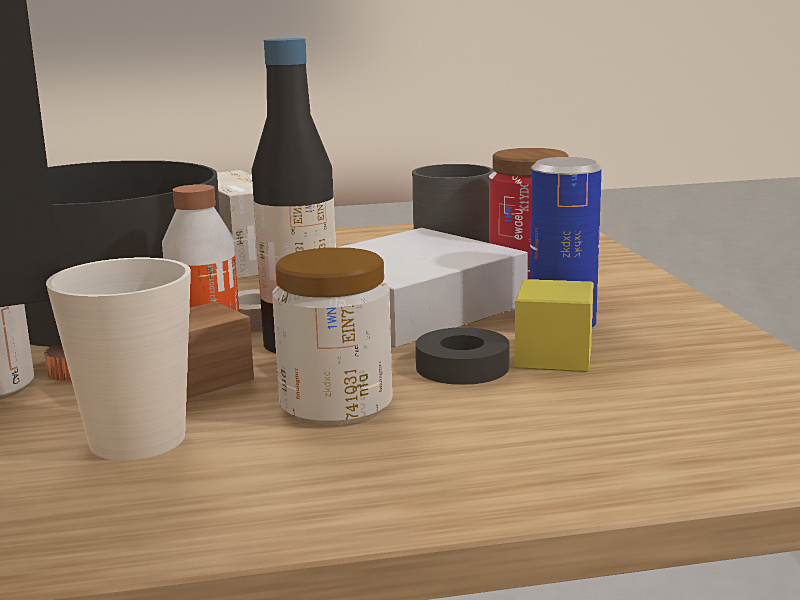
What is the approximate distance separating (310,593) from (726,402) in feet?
1.041

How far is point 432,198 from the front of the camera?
0.940 meters

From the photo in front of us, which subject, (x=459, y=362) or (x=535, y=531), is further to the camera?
(x=459, y=362)

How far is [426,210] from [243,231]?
17.6cm

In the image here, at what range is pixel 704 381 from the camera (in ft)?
2.297

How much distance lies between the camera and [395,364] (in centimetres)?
74.6

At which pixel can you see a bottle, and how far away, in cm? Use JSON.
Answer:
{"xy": [288, 174], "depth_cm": 72.8}

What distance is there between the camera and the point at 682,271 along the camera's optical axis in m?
4.070

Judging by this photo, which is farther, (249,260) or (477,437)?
(249,260)

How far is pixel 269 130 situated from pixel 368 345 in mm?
197

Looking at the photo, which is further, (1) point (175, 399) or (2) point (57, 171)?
(2) point (57, 171)

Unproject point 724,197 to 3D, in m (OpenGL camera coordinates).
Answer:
(1.729, 0.546, -5.406)

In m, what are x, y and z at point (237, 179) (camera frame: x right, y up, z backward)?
(-0.165, 0.122, -1.030)

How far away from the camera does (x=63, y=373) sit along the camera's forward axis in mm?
730

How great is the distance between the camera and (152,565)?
0.494 metres

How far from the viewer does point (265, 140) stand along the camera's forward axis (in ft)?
2.416

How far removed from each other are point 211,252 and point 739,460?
38.7 centimetres

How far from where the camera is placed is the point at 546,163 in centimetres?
77.1
